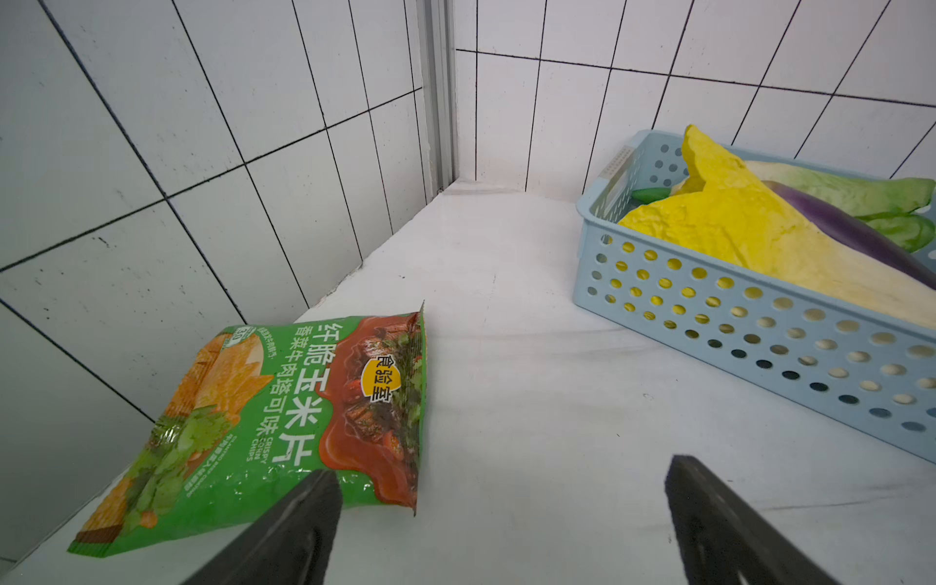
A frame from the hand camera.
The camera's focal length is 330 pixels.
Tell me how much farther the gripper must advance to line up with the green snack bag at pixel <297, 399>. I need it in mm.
Estimated 69 mm.
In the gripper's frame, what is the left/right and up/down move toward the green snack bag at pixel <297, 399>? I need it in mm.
It's 99 mm to the left and 36 mm down in the gripper's frame.
